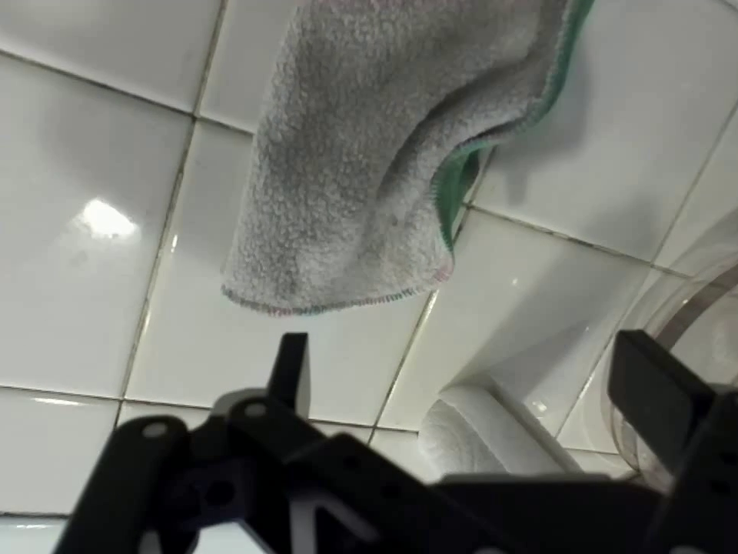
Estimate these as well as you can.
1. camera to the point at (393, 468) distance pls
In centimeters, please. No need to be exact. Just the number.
9
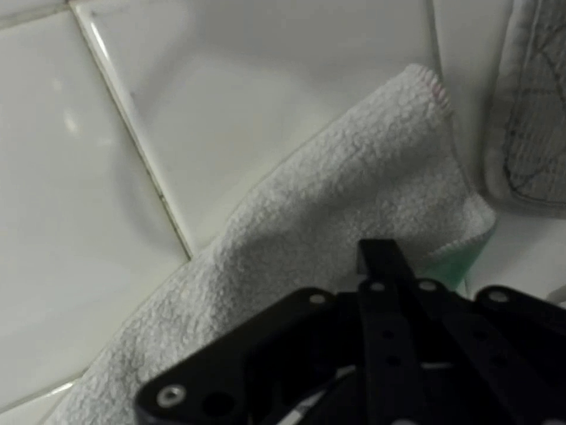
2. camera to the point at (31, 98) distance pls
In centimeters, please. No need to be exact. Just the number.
13
